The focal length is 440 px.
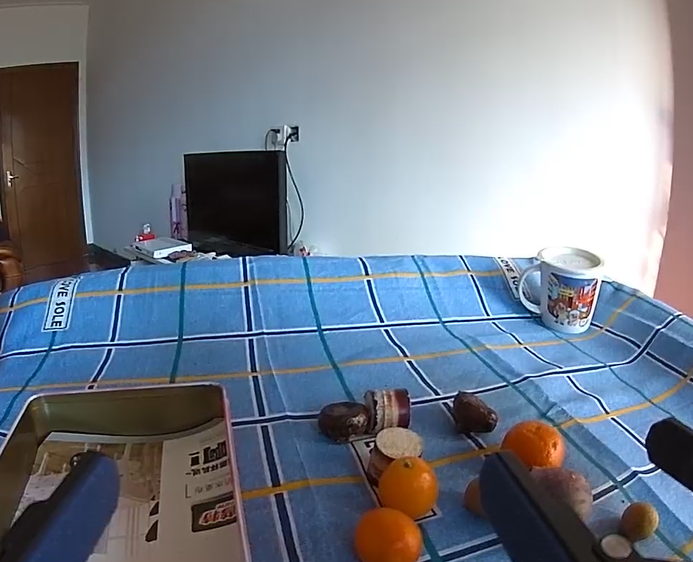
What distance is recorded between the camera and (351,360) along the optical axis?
433 mm

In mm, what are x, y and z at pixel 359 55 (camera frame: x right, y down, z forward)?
(71, -879, 1533)

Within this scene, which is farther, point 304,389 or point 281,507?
point 304,389

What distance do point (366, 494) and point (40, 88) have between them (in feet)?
15.17

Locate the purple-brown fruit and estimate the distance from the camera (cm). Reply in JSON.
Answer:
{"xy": [570, 488], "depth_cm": 20.0}

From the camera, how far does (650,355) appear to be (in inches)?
17.48

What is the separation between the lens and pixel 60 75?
3.31 m

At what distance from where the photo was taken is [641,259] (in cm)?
104.6

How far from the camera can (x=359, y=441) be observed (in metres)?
0.31

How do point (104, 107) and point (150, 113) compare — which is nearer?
point (150, 113)

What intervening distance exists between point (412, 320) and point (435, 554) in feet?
1.13

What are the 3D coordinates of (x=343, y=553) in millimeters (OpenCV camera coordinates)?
(2, 147, 204)

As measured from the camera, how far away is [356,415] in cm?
30.4

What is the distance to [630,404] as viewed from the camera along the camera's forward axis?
0.36 meters

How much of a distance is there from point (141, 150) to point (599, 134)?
2922mm

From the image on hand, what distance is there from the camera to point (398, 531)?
0.19m

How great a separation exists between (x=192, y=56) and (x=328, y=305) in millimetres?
2365

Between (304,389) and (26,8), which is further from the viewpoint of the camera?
(26,8)
